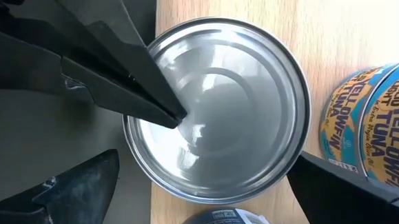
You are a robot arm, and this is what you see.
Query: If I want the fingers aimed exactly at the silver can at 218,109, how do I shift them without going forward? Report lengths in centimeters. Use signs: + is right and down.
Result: [+0.5, -2.4]
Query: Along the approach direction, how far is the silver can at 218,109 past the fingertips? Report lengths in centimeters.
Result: 0.9
